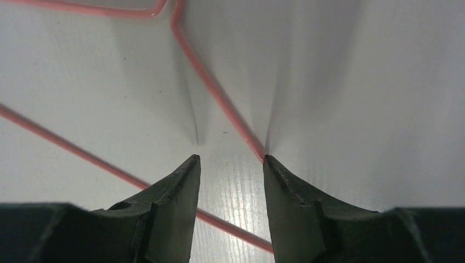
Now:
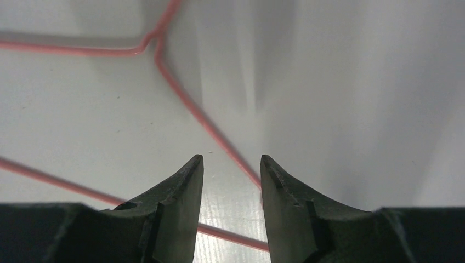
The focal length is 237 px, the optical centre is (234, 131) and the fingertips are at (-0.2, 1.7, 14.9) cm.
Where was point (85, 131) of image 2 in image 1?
[92, 94]
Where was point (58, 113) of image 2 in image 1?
[67, 72]
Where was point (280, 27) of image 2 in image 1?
out of view
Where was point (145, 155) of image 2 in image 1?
[153, 127]
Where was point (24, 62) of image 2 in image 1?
[32, 14]
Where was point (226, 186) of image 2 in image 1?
[239, 173]
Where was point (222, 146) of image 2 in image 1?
[238, 128]
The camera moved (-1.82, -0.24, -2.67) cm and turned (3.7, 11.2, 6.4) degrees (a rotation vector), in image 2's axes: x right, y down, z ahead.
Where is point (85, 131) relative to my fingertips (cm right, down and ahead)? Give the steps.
Match in image 1: (92, 94)
Lens distortion: small
Corrected for the turn = (92, 94) rotated by (-3.7, -11.2, -6.4) degrees = (18, 126)
Shift in x = 18 - 85 = -67 px
Pixels from centre = 18 - 234 = -216 px
Depth = (focal length * move right - pixels from centre * move ahead) / shift = (237 * (-1.82) - (-216) * (-2.67)) / (-67) = (-431.34 - 576.72) / (-67) = -1008.06 / (-67) = 15.0 cm
Right of the camera = (x - centre x) * depth / focal length = (85 - 234) * 15.0 / 237 = -9.4 cm
Down from the camera = (y - centre y) * depth / focal length = (131 - 131) * 15.0 / 237 = 0.0 cm
From the fingertips = (right, down, depth) - fingertips = (-9.4, 0.0, 15.0) - (-0.2, 1.7, 14.9) = (-9.2, -1.7, 0.1) cm
Between the fingers? no
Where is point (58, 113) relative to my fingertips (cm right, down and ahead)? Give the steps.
Match in image 1: (67, 72)
Lens distortion: small
Corrected for the turn = (67, 72) rotated by (-3.7, -11.2, -6.4) degrees = (-18, 104)
Shift in x = -18 - 58 = -76 px
Pixels from centre = -18 - 234 = -252 px
Depth = (focal length * move right - pixels from centre * move ahead) / shift = (237 * (-1.82) - (-252) * (-2.67)) / (-76) = (-431.34 - 672.84) / (-76) = -1104.18 / (-76) = 14.5 cm
Right of the camera = (x - centre x) * depth / focal length = (58 - 234) * 14.5 / 237 = -10.8 cm
Down from the camera = (y - centre y) * depth / focal length = (113 - 131) * 14.5 / 237 = -1.1 cm
From the fingertips = (right, down, depth) - fingertips = (-10.8, -1.1, 14.5) - (-0.2, 1.7, 14.9) = (-10.6, -2.8, -0.4) cm
Between the fingers? no
